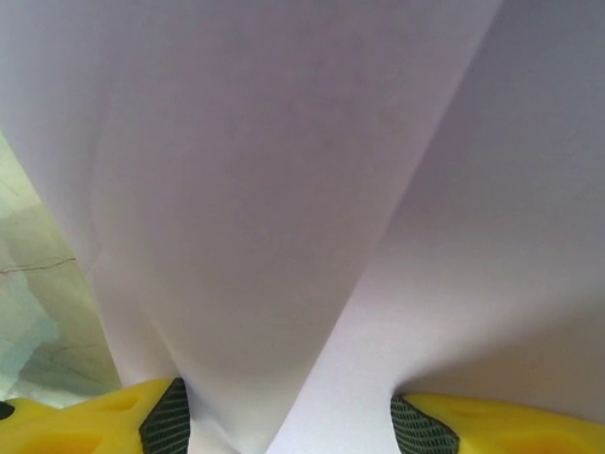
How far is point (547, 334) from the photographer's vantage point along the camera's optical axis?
0.216ft

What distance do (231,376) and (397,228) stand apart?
46 mm

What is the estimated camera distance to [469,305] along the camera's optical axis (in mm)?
68

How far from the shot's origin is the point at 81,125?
6.4cm

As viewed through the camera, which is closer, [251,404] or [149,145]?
[149,145]

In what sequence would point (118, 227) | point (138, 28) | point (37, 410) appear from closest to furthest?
1. point (138, 28)
2. point (118, 227)
3. point (37, 410)

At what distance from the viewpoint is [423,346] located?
0.242 feet

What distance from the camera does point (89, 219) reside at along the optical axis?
2.99 inches

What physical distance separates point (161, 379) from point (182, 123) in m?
0.051

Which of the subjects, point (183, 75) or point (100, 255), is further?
point (100, 255)

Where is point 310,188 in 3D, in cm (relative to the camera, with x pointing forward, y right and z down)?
(6.3, 0.1, -0.5)

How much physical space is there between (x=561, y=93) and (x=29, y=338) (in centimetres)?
12.3

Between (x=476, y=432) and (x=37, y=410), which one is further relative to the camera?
(x=37, y=410)

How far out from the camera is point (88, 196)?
7.3 centimetres

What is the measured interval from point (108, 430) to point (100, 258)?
2.8cm

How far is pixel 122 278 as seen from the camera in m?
0.083

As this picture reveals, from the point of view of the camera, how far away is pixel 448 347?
0.073 meters

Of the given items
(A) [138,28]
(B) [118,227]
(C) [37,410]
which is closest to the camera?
(A) [138,28]

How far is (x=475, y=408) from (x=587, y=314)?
0.079 feet

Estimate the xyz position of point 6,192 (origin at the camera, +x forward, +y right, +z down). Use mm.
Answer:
(76, -49, -6)

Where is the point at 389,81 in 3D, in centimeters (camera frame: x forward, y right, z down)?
(5.2, 1.0, -1.6)

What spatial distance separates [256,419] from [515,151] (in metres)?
0.073

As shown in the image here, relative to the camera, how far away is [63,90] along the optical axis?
61 millimetres
